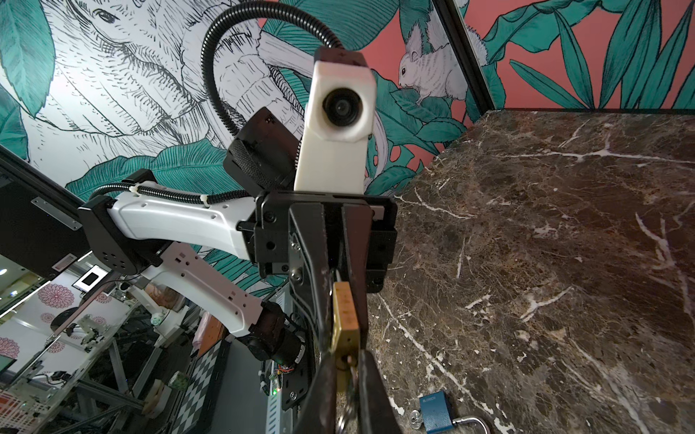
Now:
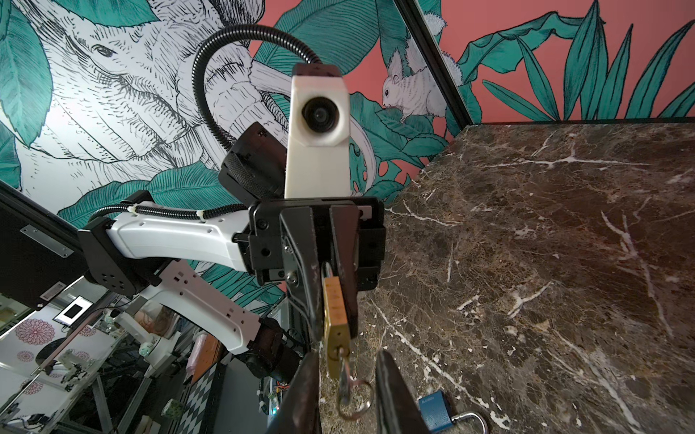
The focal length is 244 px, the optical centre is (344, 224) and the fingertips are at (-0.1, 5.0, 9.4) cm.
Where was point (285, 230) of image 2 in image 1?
[293, 226]
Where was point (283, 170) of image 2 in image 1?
[294, 161]
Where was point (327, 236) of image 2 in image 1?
[336, 234]
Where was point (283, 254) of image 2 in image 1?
[289, 250]
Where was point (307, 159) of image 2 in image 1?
[322, 153]
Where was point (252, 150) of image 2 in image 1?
[259, 137]
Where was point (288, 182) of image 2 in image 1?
[299, 175]
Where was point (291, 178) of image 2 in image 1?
[303, 171]
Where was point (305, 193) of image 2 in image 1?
[316, 187]
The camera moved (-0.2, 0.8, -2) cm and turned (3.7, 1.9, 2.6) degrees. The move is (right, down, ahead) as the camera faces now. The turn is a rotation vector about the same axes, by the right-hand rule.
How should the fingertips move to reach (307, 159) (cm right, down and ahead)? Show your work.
Match in image 1: (322, 153)
Lens distortion: small, but non-square pixels can throw off triangulation
Depth by eye ≈ 16.3 cm
Right of the camera ≈ -2.5 cm
Down from the camera ≈ -4.1 cm
Offset = (right, down, depth) - fingertips = (-2.5, -4.1, 16.3) - (-0.1, 5.0, 9.4) = (-2.4, -9.1, 6.9) cm
Would closing now pinch that exact spot? no
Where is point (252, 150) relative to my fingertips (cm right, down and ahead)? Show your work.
Match in image 1: (259, 137)
Lens distortion: small
With the camera's turn undone = (259, 137) rotated by (-3.7, -1.9, -2.6) degrees = (248, 157)
Shift in y = 157 - 150 = 7 px, too small to triangulate
Depth by eye ≈ 22.6 cm
Right of the camera ≈ -8.6 cm
Down from the camera ≈ -6.5 cm
Offset = (right, down, depth) - fingertips = (-8.6, -6.5, 22.6) - (-0.1, 5.0, 9.4) = (-8.5, -11.5, 13.2) cm
Would closing now pinch that exact spot? no
